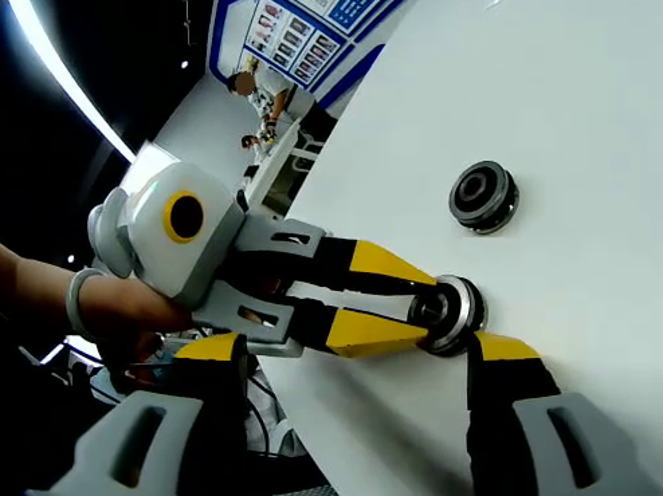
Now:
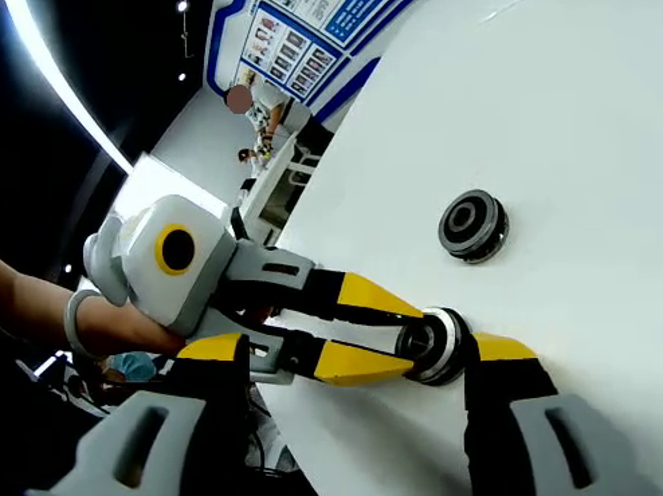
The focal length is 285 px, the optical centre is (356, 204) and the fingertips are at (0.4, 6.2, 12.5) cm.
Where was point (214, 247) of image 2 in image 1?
[223, 214]
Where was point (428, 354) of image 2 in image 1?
[442, 322]
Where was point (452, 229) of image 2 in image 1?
[463, 199]
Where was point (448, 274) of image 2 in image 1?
[458, 243]
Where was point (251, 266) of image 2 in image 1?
[260, 236]
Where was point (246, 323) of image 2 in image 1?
[254, 294]
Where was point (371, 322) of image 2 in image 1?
[382, 291]
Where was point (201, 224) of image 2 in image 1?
[211, 190]
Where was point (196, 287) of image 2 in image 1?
[204, 256]
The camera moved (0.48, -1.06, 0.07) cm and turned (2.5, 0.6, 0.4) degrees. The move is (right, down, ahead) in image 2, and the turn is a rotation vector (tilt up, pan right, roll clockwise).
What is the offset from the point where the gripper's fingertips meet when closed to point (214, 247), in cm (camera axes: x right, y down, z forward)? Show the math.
Match in image 1: (223, 214)
Lens distortion: too large to triangulate
Depth by eye ≈ 14.2 cm
Right of the camera ≈ -7.9 cm
Down from the camera ≈ 2.4 cm
Offset = (right, down, depth) - fingertips = (-7.9, 2.4, 14.2) - (0.4, 6.2, 12.5) = (-8.3, -3.8, 1.7) cm
Would closing now pinch that exact spot? no
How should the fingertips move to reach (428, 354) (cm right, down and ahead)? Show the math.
Match in image 1: (442, 322)
Lens distortion: too large to triangulate
Depth by eye ≈ 12.1 cm
Right of the camera ≈ 3.5 cm
Down from the camera ≈ 7.2 cm
Offset = (right, down, depth) - fingertips = (3.5, 7.2, 12.1) - (0.4, 6.2, 12.5) = (3.1, 1.0, -0.4) cm
Would closing now pinch that exact spot? maybe
